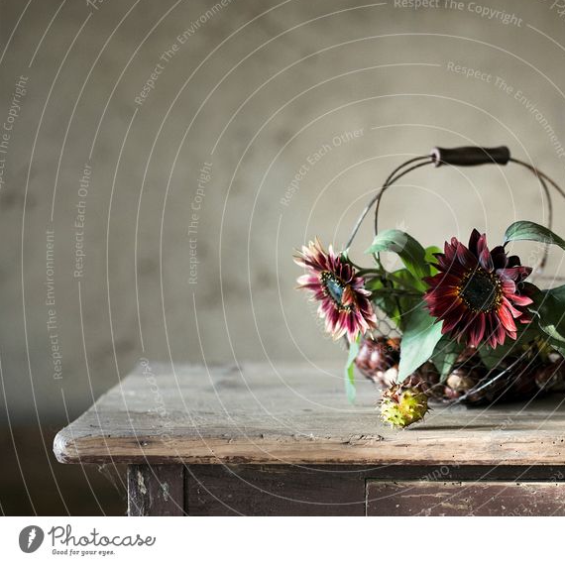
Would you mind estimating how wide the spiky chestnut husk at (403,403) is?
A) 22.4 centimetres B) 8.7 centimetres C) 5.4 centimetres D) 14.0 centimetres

C

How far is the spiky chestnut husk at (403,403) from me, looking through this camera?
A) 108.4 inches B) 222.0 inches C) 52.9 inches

C

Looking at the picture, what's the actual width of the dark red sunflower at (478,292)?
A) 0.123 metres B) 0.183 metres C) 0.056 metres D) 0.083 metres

A

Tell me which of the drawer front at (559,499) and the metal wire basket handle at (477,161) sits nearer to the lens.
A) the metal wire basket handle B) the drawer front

B

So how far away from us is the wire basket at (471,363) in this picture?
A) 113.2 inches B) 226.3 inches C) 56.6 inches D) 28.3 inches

C

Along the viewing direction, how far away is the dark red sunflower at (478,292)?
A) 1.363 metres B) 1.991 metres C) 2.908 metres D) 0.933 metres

A

